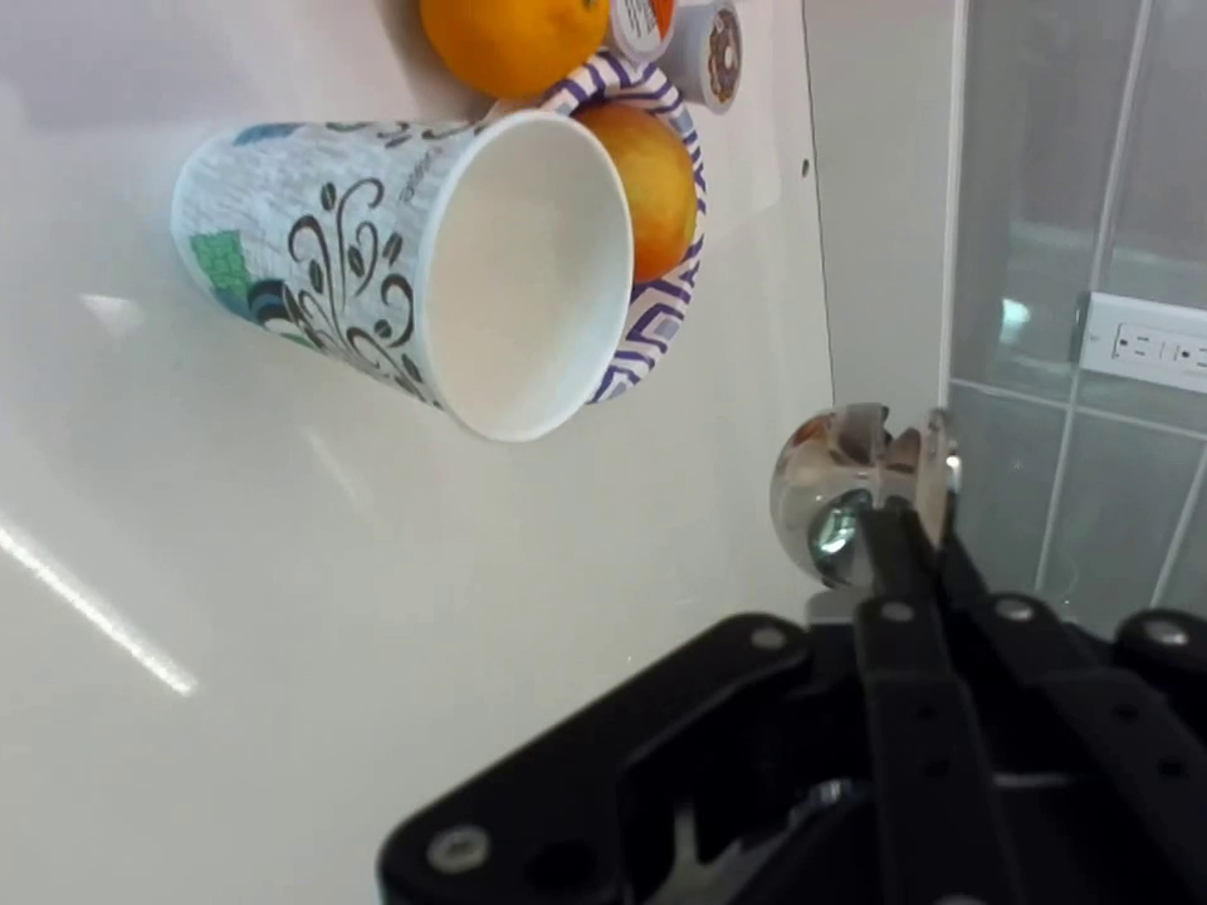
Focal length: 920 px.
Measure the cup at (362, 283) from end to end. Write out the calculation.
True size ~ 12.2 cm
Edges: (210, 291), (630, 270)
Size in pixels = sqrt((630 - 210)**2 + (291 - 270)**2) = 421 px
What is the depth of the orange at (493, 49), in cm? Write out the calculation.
True size ~ 5.5 cm
Edges: (436, 49), (596, 49)
Size in pixels = 596 - 436 = 160 px
Depth = focal length * true size / size in pixels = 920 * 5.5 / 160 = 31.6 cm
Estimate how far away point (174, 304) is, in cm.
27.3
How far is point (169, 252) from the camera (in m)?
0.267
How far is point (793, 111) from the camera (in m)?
0.600
